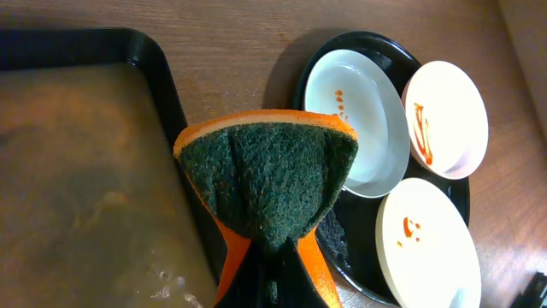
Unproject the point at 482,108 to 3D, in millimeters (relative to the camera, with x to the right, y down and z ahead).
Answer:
(355, -80, 469)

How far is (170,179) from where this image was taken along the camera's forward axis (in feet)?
0.75

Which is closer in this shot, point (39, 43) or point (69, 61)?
point (39, 43)

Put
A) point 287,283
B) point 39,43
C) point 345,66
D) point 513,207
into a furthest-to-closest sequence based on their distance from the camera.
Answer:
1. point 513,207
2. point 345,66
3. point 39,43
4. point 287,283

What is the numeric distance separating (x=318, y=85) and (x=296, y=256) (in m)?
0.28

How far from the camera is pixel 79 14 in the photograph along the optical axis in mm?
219

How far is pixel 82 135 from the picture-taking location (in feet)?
0.66

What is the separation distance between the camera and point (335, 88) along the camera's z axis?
0.35 m

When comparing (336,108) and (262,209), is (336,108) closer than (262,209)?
No

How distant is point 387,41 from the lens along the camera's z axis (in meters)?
0.41

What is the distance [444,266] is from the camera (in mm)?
378

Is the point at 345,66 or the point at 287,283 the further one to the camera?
the point at 345,66

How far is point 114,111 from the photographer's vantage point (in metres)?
0.22

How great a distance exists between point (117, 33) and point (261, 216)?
18.3 cm

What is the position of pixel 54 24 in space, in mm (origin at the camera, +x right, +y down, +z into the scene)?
(-168, -99, 209)

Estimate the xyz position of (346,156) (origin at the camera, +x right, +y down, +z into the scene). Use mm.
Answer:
(22, 0, 85)

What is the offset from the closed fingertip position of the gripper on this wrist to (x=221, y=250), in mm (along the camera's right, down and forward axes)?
(-40, 40, 119)

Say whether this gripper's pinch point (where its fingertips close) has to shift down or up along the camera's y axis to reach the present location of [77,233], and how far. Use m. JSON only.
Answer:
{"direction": "down", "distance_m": 0.021}

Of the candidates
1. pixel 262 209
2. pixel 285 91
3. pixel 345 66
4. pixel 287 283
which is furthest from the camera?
pixel 345 66

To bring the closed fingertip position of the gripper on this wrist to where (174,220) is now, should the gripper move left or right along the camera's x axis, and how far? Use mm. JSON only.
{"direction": "left", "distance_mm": 79}

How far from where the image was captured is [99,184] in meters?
0.20

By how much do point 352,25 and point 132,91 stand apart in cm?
33.0

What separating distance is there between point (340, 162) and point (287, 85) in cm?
24.9

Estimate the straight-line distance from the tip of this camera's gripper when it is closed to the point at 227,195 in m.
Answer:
0.03

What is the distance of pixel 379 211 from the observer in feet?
1.10

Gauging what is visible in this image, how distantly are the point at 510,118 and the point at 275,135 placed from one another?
850 mm

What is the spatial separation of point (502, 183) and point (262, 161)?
70.4cm
